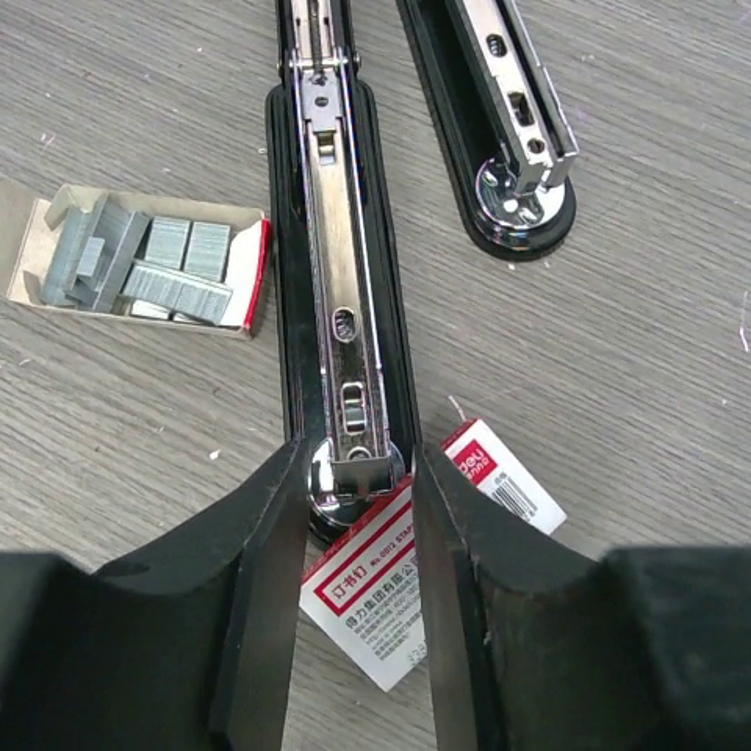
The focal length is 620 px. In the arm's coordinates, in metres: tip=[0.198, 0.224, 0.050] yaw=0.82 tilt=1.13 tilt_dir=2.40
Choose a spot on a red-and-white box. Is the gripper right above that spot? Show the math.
Red-and-white box: at (362, 587)
Going straight down, the gripper lands at: (360, 460)
Offset right in the picture ≈ 0.000 m
Offset up in the picture ≈ -0.031 m
Picture right, in the arm's axes = (cos(yaw), sin(yaw)) = (cos(0.82), sin(0.82)) = (0.682, 0.731)
Picture up, in the arm's axes = (-sin(yaw), cos(yaw)) = (-0.731, 0.682)
Move = offset right * picture right + offset up * picture up = 0.000 * (0.682, 0.731) + (-0.031) * (-0.731, 0.682) = (0.023, -0.021) m
New position = tip + move = (0.198, 0.224) + (0.023, -0.021) = (0.221, 0.203) m
Distance to move = sqrt(0.023^2 + (-0.021)^2) = 0.031 m
Lined up (within 0.02 m)? 0.031 >= 0.02, so no
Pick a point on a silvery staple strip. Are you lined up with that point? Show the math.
Silvery staple strip: at (191, 296)
Going straight down, the gripper lands at: (360, 460)
Offset right in the picture ≈ -0.053 m
Offset up in the picture ≈ 0.054 m
Picture right, in the arm's axes = (cos(yaw), sin(yaw)) = (cos(0.82), sin(0.82)) = (0.682, 0.731)
Picture up, in the arm's axes = (-sin(yaw), cos(yaw)) = (-0.731, 0.682)
Move = offset right * picture right + offset up * picture up = -0.053 * (0.682, 0.731) + 0.054 * (-0.731, 0.682) = (-0.076, -0.002) m
New position = tip + move = (0.198, 0.224) + (-0.076, -0.002) = (0.122, 0.222) m
Distance to move = sqrt((-0.076)^2 + (-0.002)^2) = 0.076 m
Lined up (within 0.02 m)? 0.076 >= 0.02, so no
